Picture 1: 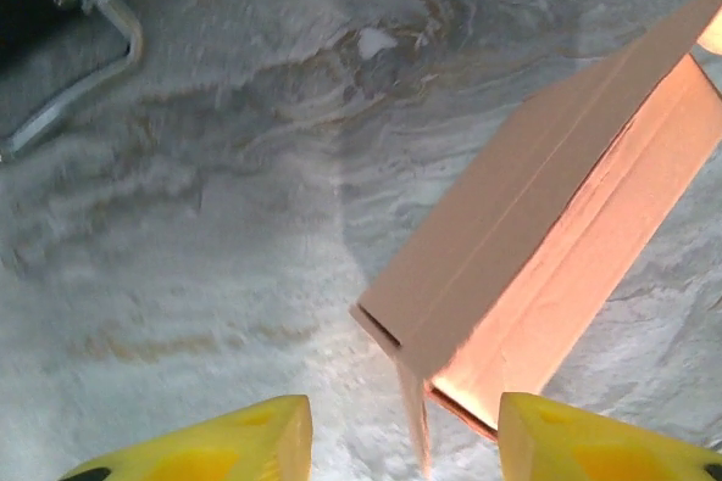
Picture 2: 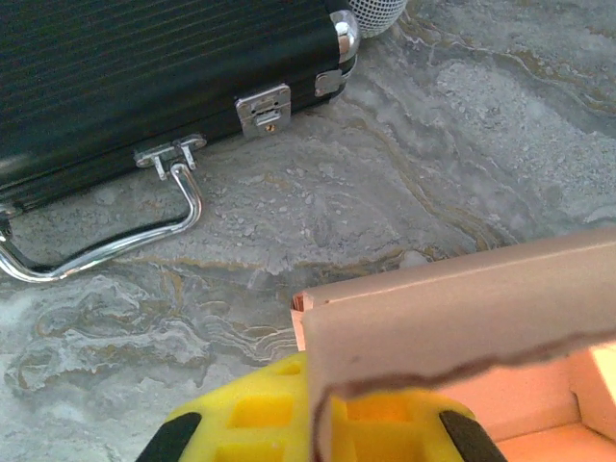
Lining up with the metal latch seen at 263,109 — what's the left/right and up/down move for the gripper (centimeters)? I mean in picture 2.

Left: 2.7 centimetres and up: 4.6 centimetres.

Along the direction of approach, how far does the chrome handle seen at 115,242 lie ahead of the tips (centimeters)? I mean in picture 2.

About 10.5 centimetres.

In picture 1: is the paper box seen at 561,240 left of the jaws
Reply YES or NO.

NO.

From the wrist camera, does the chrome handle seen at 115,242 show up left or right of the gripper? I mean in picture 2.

Left.

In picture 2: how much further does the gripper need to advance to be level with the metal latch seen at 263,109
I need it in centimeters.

About 12.1 centimetres.

